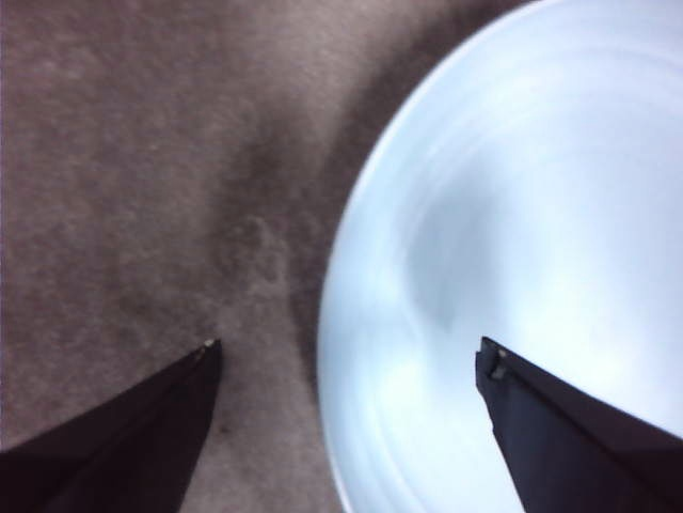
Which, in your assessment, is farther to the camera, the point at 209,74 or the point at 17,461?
the point at 209,74

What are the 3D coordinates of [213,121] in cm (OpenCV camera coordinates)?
(-3.8, -3.8, 13.5)

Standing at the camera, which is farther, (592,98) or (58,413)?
(592,98)

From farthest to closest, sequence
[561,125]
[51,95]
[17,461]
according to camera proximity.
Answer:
[561,125], [51,95], [17,461]

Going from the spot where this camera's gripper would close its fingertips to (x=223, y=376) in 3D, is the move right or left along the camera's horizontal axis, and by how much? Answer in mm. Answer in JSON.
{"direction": "left", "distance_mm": 36}

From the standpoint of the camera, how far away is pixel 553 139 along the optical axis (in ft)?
0.50

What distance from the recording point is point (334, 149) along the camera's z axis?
0.467 feet

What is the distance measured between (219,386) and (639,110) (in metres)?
0.16

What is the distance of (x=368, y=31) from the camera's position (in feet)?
0.47

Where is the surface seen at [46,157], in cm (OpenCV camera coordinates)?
(-7.9, -2.6, 12.7)

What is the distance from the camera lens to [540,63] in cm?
14.5

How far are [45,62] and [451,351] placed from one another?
0.14 metres

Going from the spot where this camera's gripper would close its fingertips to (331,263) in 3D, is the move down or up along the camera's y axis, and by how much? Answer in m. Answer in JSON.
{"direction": "up", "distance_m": 0.025}

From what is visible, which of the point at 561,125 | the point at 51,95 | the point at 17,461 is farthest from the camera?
the point at 561,125

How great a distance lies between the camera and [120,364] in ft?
0.43

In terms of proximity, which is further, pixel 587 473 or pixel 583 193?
pixel 583 193

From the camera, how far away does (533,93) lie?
5.84 inches

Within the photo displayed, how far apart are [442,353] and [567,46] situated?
9.9 centimetres

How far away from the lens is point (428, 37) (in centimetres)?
14.8

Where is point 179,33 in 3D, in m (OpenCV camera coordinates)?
(-0.046, -0.061, 0.133)

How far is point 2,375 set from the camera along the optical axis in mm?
125

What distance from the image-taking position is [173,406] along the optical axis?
102 mm

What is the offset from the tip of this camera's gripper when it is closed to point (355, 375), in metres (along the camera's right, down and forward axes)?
(0.002, 0.008, 0.009)

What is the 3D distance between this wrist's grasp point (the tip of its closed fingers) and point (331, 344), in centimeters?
0.7

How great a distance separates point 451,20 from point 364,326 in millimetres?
97

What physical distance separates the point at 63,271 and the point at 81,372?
0.03 metres
